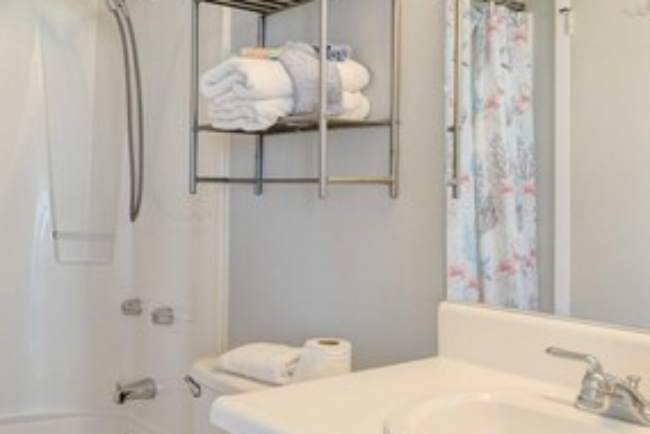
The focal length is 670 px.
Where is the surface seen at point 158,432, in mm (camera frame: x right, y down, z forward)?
(-525, 668, 2090)

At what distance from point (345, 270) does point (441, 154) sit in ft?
1.21

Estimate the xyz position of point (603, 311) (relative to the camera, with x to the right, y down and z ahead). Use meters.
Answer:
(0.44, 0.15, 1.14)

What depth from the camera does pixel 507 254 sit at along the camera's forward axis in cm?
128

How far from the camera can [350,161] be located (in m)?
1.54

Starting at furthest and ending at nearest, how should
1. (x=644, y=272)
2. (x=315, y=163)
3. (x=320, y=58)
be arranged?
(x=315, y=163)
(x=320, y=58)
(x=644, y=272)

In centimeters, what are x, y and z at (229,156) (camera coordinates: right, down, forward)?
(-28, -17, 188)

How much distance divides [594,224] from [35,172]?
1.85 meters

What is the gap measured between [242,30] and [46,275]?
3.82 feet

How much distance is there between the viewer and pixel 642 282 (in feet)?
3.64

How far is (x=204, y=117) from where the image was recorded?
1625 mm

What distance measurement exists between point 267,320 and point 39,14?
140 cm

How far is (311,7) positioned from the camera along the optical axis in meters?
1.62

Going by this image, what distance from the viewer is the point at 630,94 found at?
112 centimetres

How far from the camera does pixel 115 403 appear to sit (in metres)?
2.28

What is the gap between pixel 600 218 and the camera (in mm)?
1170

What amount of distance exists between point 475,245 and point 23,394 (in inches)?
66.7

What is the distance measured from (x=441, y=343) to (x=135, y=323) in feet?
4.28

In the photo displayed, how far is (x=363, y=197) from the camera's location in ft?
4.98

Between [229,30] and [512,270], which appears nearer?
[512,270]

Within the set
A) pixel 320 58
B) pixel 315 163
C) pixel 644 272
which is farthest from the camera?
pixel 315 163

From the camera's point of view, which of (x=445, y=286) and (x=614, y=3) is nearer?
(x=614, y=3)

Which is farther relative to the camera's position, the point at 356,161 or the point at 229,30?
the point at 229,30
